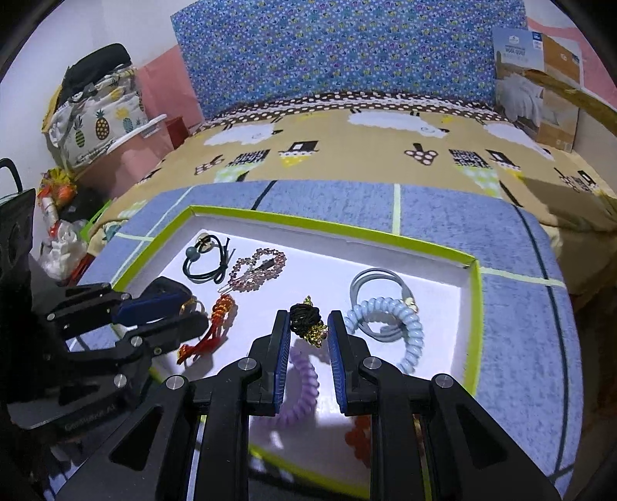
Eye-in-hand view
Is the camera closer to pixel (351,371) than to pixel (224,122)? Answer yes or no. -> Yes.
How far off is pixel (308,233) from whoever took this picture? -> 191 millimeters.
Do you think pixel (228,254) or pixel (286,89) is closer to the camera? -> Pixel (228,254).
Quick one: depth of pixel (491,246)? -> 169 millimeters.
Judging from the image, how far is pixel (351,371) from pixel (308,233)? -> 130 millimeters.
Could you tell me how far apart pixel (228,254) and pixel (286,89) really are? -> 1190 millimeters.
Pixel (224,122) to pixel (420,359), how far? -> 1192 millimeters.
